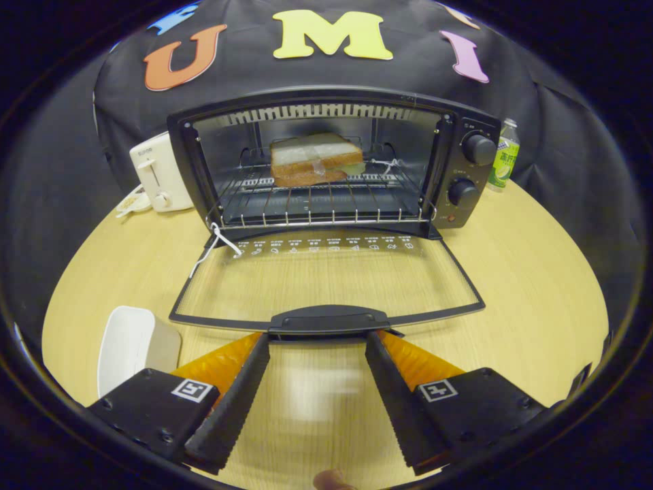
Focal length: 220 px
* **closest between the spot at (446,292) and the spot at (470,120):** spot at (470,120)
* **far object the spot at (198,295) vs the spot at (478,341):** spot at (198,295)
* **larger camera distance the spot at (430,185) or the spot at (451,156):** spot at (430,185)
* **the spot at (430,185) distance from the spot at (470,120) (cm):** 9.2
